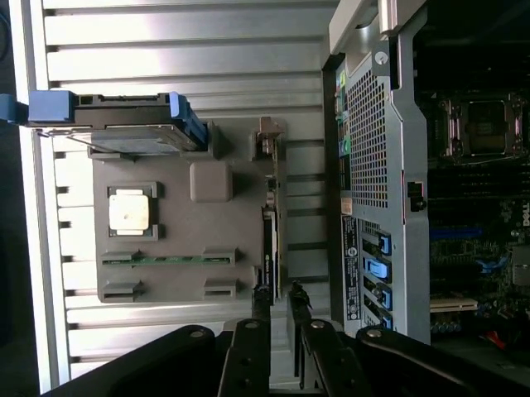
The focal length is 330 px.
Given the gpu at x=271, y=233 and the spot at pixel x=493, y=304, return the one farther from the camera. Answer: the spot at pixel x=493, y=304
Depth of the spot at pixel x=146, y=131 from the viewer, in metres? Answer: approximately 0.232 m
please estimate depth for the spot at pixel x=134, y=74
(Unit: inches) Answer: approximately 14.6 in
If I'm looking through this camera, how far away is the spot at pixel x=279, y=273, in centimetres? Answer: approximately 30.3 cm
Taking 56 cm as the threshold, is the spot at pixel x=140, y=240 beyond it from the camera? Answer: no
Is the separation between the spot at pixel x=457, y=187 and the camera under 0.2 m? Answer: no
